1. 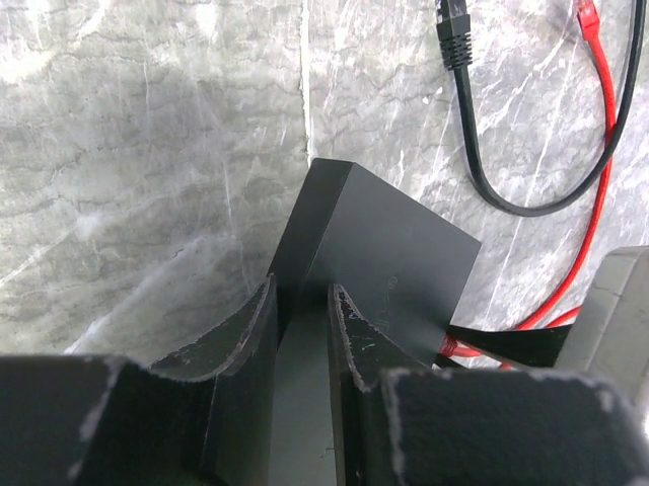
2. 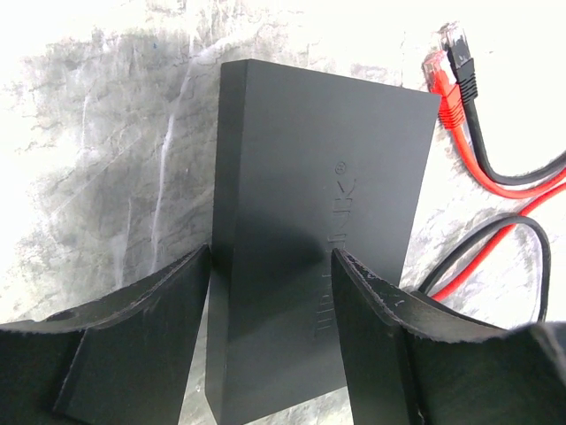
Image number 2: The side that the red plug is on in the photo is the right.
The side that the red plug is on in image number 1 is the right.
